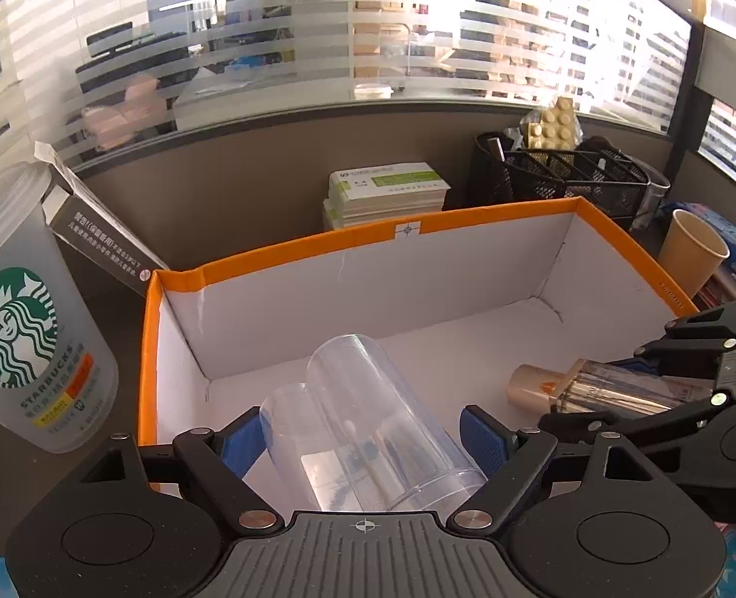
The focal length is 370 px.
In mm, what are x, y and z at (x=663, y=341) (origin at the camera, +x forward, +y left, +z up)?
(152, -161, -20)

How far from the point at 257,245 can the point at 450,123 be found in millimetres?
219

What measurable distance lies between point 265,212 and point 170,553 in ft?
1.022

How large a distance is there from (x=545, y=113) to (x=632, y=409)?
1.027 feet

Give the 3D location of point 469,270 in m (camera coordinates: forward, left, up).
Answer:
(0.244, -0.069, 0.020)

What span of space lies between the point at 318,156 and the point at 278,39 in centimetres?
11.2

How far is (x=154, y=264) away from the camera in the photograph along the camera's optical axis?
240 mm

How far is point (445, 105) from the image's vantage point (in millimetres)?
301

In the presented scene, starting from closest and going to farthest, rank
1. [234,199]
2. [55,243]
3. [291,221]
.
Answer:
[55,243], [234,199], [291,221]

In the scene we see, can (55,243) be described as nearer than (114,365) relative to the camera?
Yes

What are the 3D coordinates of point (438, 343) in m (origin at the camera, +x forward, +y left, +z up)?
(0.266, -0.051, -0.032)

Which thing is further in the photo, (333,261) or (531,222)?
(531,222)

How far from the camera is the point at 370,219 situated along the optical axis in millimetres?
299

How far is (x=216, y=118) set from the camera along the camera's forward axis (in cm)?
25.8

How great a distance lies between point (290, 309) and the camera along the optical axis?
0.215m

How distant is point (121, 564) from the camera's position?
0.124ft

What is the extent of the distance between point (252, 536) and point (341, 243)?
15.9cm

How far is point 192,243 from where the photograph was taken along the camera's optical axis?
1.046 ft

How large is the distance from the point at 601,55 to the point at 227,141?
411 mm

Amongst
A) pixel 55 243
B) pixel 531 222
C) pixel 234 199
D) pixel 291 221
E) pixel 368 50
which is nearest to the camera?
pixel 55 243

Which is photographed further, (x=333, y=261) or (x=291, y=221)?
(x=291, y=221)

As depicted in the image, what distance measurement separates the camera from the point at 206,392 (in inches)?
9.06

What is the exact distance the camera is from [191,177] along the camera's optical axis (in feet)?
0.908
